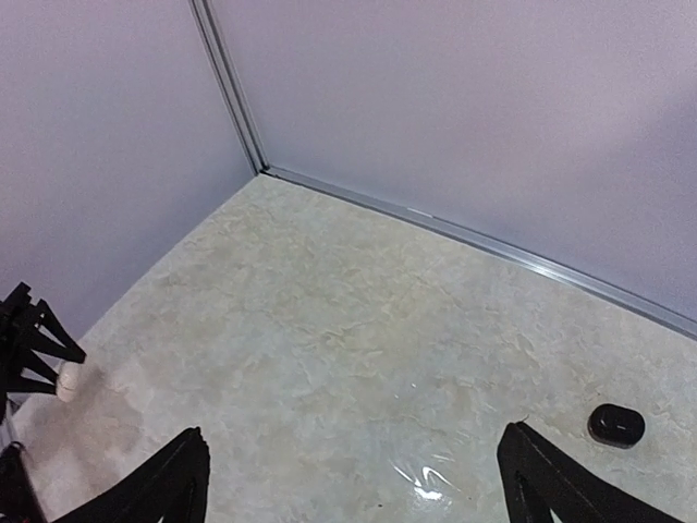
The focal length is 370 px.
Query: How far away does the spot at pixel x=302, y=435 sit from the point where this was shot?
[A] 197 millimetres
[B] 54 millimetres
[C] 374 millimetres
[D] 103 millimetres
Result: [C]
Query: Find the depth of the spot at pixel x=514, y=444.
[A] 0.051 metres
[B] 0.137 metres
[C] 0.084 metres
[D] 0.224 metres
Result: [C]
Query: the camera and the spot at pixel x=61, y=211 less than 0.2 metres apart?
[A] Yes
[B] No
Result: [B]
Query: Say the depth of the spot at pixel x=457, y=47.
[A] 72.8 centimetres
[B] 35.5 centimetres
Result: [B]
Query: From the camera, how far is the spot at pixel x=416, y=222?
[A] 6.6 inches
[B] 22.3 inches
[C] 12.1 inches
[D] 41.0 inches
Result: [B]
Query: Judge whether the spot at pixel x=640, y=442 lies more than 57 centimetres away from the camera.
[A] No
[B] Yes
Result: [A]
